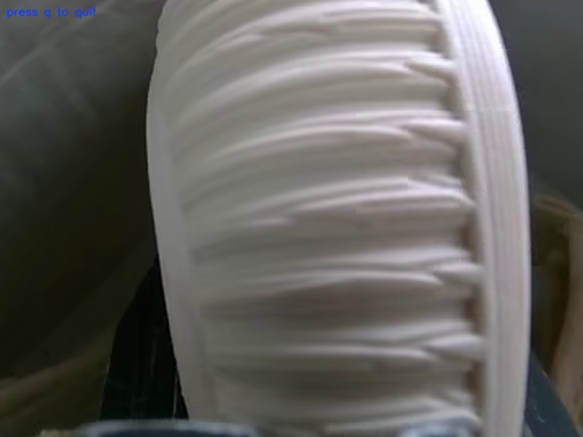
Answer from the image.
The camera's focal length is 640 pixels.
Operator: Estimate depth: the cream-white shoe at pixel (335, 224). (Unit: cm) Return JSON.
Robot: {"estimate_cm": 5.9}
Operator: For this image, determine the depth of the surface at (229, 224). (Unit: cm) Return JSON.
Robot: {"estimate_cm": 6.3}
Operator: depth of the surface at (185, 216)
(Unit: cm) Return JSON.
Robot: {"estimate_cm": 6.6}
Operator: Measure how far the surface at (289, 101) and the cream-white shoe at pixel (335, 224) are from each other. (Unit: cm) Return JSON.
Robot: {"estimate_cm": 1.3}
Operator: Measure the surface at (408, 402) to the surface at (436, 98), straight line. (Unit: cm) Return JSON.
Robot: {"estimate_cm": 2.9}
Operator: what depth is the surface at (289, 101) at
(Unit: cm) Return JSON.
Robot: {"estimate_cm": 6.3}
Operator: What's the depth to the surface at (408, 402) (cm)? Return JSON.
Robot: {"estimate_cm": 6.2}
